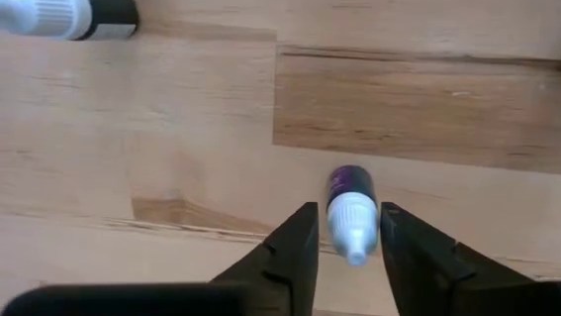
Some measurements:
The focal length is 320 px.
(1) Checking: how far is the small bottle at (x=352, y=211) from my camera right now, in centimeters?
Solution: Maybe 10.1 cm.
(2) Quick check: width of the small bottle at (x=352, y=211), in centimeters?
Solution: It's about 1.6 cm across.
